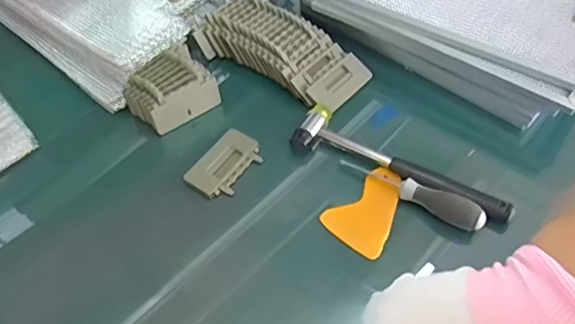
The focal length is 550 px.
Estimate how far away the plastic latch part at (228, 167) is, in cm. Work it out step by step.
Edge pixels: (253, 138), (201, 192)
Actual span ≈ 8.4 cm
Span in pixels = √((253 - 201)² + (192 - 138)²) = 75 px
Depth = focal length × actual span / span in pixels = 550 × 8.4 / 75 = 61.6 cm
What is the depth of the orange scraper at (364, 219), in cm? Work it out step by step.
Edge pixels: (395, 174), (343, 243)
Actual span ≈ 9.0 cm
Span in pixels = √((395 - 343)² + (243 - 174)²) = 86 px
Depth = focal length × actual span / span in pixels = 550 × 9.0 / 86 = 57.6 cm
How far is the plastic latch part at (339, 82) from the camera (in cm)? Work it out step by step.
Edge pixels: (316, 103), (362, 62)
Actual span ≈ 7.5 cm
Span in pixels = √((362 - 316)² + (103 - 62)²) = 62 px
Depth = focal length × actual span / span in pixels = 550 × 7.5 / 62 = 66.5 cm
